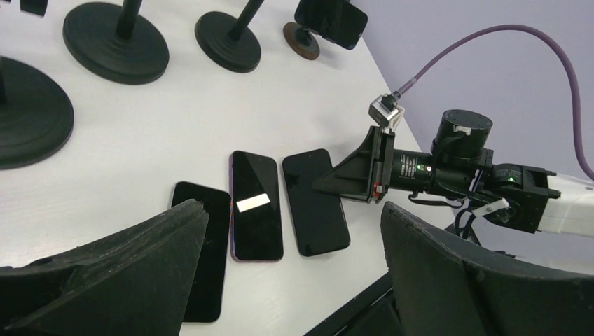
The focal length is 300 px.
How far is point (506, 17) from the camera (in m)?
0.65
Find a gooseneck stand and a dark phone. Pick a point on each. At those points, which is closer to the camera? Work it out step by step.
Gooseneck stand: pixel (114, 42), depth: about 35.4 cm
Dark phone: pixel (254, 175), depth: about 41.2 cm
Comparison: 35.4 < 41.2
Closer to the camera: gooseneck stand
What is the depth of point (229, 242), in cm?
35.7
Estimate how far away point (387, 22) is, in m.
0.84
